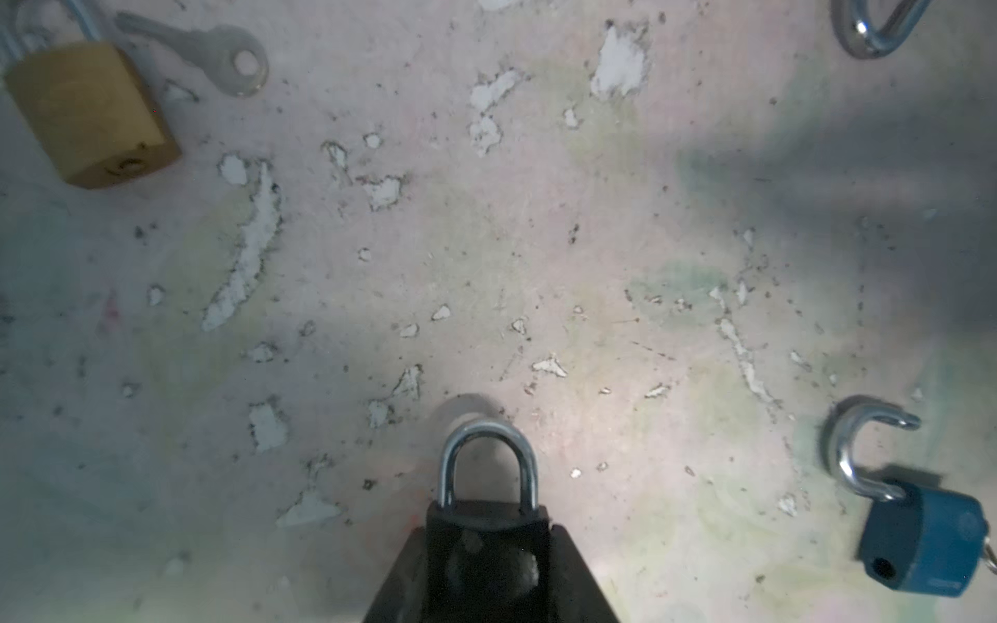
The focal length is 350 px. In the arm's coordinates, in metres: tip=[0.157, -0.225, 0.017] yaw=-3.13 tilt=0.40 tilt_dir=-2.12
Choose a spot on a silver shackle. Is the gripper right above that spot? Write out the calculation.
Silver shackle: at (486, 427)
Where the gripper would land: (481, 543)
Offset right in the picture ≈ 0.002 m
Offset up in the picture ≈ 0.028 m
Picture right, in the arm's axes = (cos(yaw), sin(yaw)) = (cos(-3.13), sin(-3.13)) = (-1.000, -0.012)
Picture up, in the arm's axes = (-sin(yaw), cos(yaw)) = (0.012, -1.000)
Move = offset right * picture right + offset up * picture up = 0.002 * (-1.000, -0.012) + 0.028 * (0.012, -1.000) = (-0.002, -0.028) m
Goal = tip + move = (0.157, -0.225) + (-0.002, -0.028) = (0.155, -0.253) m
Distance to move = sqrt((-0.002)^2 + (-0.028)^2) = 0.028 m
Lined up (within 0.02 m)? 0.028 >= 0.02, so no
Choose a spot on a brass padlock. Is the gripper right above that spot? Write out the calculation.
Brass padlock: at (78, 89)
Where the gripper would land: (481, 543)
Offset right in the picture ≈ -0.080 m
Offset up in the picture ≈ 0.100 m
Picture right, in the arm's axes = (cos(yaw), sin(yaw)) = (cos(-3.13), sin(-3.13)) = (-1.000, -0.012)
Picture up, in the arm's axes = (-sin(yaw), cos(yaw)) = (0.012, -1.000)
Move = offset right * picture right + offset up * picture up = -0.080 * (-1.000, -0.012) + 0.100 * (0.012, -1.000) = (0.081, -0.099) m
Goal = tip + move = (0.157, -0.225) + (0.081, -0.099) = (0.238, -0.324) m
Distance to move = sqrt(0.081^2 + (-0.099)^2) = 0.128 m
Lined up (within 0.02 m)? 0.128 >= 0.02, so no
